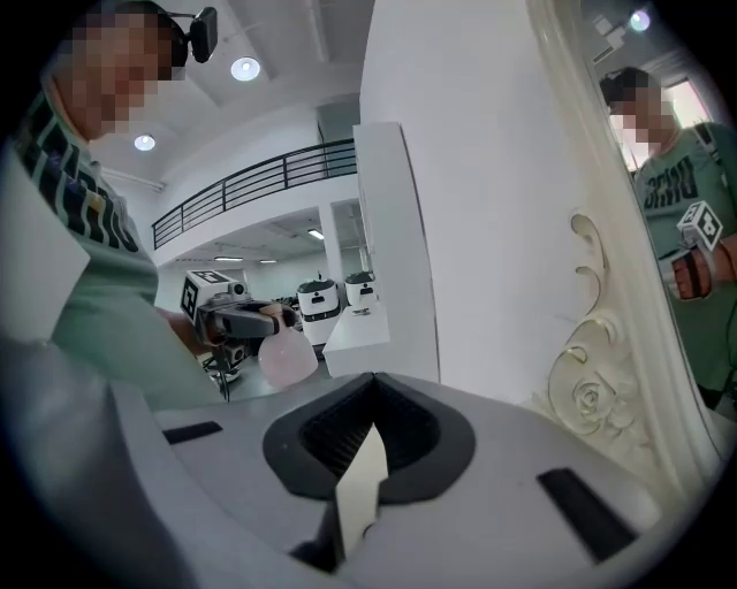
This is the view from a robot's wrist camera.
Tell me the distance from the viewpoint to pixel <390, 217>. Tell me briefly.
About 80 centimetres.
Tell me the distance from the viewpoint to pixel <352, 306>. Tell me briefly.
About 192 centimetres.
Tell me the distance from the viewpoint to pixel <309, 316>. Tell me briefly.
About 232 centimetres.
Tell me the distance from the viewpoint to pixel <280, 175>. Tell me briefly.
About 290 centimetres.
